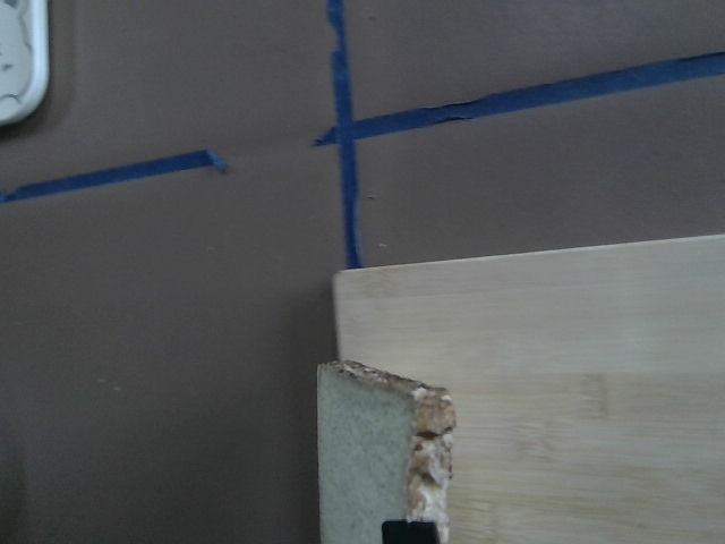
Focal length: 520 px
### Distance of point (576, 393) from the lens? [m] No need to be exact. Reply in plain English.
Close to 0.21 metres.

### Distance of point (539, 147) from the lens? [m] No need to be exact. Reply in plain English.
Close to 0.23 metres.

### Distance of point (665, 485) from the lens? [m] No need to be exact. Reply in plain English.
Close to 0.20 metres.

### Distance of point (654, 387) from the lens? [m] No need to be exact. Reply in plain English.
Close to 0.20 metres.

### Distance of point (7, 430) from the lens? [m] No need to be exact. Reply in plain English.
Close to 0.31 metres.

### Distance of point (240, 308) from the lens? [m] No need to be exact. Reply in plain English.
Close to 0.27 metres.

